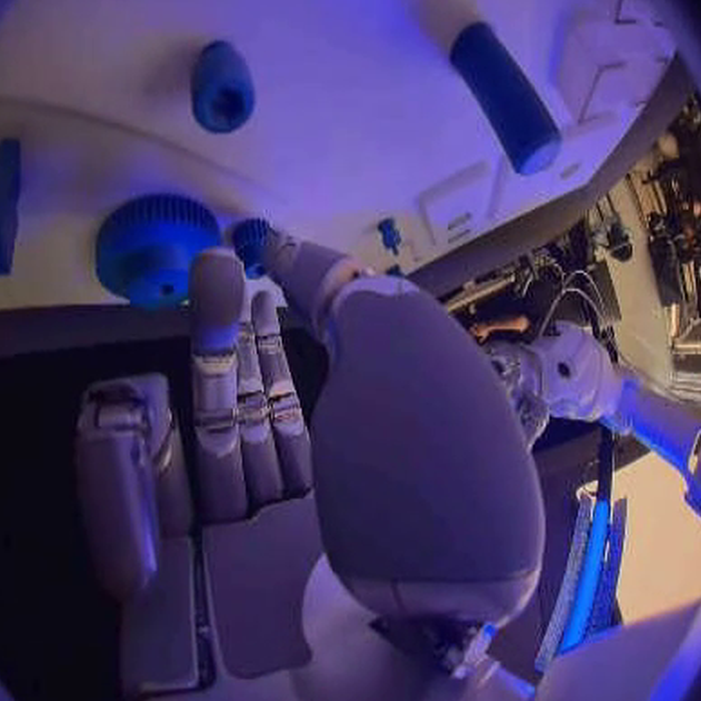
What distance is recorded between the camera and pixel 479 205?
175mm

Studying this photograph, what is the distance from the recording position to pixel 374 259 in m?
0.229

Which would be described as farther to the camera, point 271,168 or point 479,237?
point 479,237

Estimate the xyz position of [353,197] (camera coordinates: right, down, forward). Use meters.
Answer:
(0.003, -0.069, 0.128)

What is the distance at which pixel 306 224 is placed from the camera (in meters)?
0.135

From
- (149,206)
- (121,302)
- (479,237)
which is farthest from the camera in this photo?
(479,237)

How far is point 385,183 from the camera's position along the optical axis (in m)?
0.125

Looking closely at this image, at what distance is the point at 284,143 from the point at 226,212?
0.129 feet

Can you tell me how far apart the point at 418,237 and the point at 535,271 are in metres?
1.420

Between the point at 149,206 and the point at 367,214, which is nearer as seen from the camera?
the point at 149,206

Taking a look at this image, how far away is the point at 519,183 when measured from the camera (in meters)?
0.157

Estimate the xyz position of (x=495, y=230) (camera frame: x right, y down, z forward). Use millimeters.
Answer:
(195, -126, 278)

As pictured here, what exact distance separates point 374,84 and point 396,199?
0.084m

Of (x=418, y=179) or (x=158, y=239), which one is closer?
(x=158, y=239)

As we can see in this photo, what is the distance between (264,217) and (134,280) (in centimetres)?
6.8

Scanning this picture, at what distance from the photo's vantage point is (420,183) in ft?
0.444

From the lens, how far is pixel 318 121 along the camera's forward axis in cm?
7.4

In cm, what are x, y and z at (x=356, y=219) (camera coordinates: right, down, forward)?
(0.5, -6.9, 15.2)

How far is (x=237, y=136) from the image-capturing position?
2.50 inches

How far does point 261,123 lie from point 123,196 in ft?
0.180

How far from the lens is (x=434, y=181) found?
139 mm

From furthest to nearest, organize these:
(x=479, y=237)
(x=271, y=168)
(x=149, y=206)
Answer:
(x=479, y=237) → (x=271, y=168) → (x=149, y=206)

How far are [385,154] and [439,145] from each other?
0.105ft
